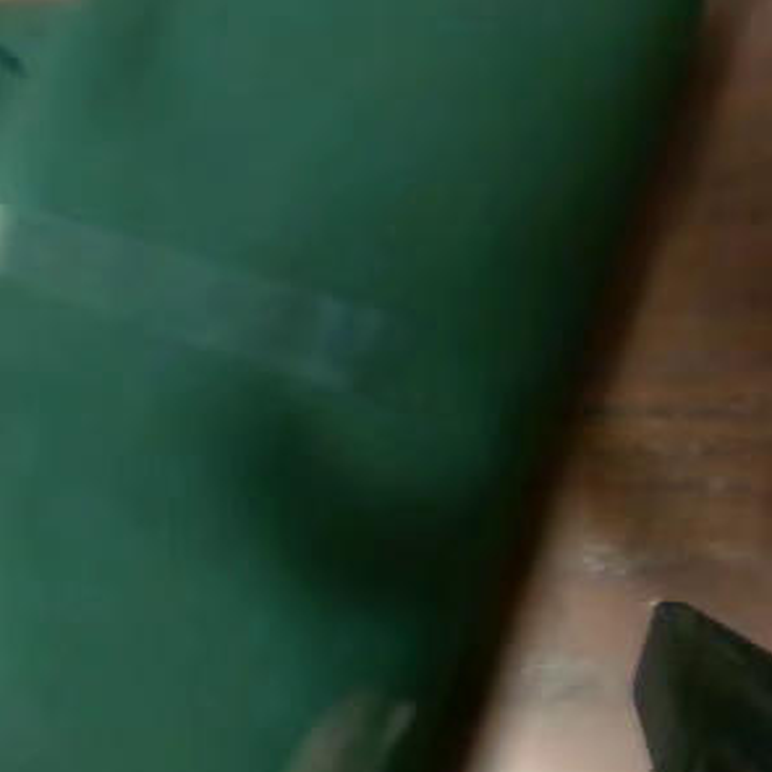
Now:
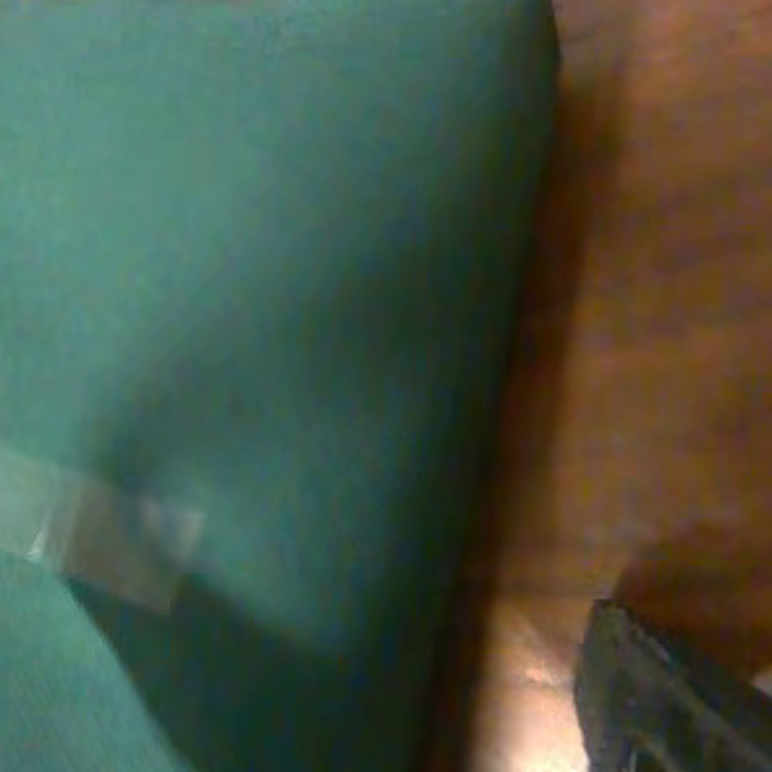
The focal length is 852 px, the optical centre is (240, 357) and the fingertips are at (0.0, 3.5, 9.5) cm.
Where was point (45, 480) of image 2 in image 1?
[226, 286]
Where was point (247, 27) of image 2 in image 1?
out of view
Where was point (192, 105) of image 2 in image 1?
out of view
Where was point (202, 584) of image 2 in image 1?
[365, 376]
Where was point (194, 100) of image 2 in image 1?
out of view
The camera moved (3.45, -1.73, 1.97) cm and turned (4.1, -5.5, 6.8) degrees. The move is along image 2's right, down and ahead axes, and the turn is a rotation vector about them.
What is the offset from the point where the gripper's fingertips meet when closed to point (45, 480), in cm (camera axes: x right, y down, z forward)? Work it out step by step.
Match in image 1: (226, 286)
Lens distortion: small
Corrected for the turn = (226, 286) rotated by (-4.1, 5.5, -6.8) degrees = (303, 344)
Shift in x = 303 − 45 = 258 px
Pixels from centre = 303 − 240 = 63 px
Depth = (focal length × move right − pixels from centre × move ahead) / shift = (852 × 3.45 − 63 × 1.97) / 258 = (2939.4 − 124.11) / 258 = 2815.29 / 258 = 10.9 cm
Right of the camera = (x − centre x) × depth / focal length = (45 − 240) × 10.9 / 852 = -2.5 cm
Down from the camera = (y − centre y) × depth / focal length = (480 − 357) × 10.9 / 852 = 1.6 cm
Offset = (right, down, depth) − fingertips = (-2.5, 1.6, 10.9) − (0.0, 3.5, 9.5) = (-2.5, -1.9, 1.4) cm
Is that point where the fingertips would close? no
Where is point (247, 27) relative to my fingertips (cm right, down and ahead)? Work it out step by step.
Match in image 1: out of view, so can't triangulate
Estimated depth ≈ 10.6 cm
Right of the camera = (x − centre x) × depth / focal length = (247 − 240) × 10.6 / 852 = 0.1 cm
Down from the camera = (y − centre y) × depth / focal length = (27 − 357) × 10.6 / 852 = -4.1 cm
Offset = (right, down, depth) − fingertips = (0.1, -4.1, 10.6) − (0.0, 3.5, 9.5) = (0.1, -7.6, 1.1) cm
Is that point where the fingertips would close? no
